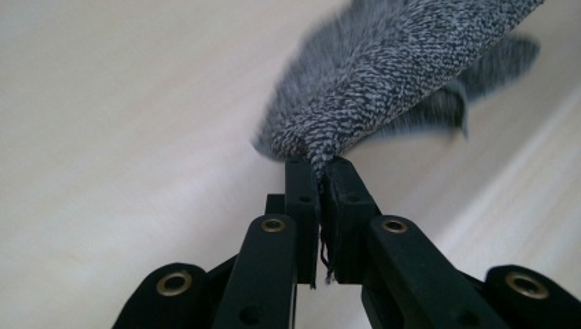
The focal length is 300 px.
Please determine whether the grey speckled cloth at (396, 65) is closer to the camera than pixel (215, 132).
yes
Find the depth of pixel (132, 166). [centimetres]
22 cm
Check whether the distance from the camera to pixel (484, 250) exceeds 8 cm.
yes
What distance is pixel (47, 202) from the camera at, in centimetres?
20 cm
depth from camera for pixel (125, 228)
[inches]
8 in
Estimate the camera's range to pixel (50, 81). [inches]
10 in
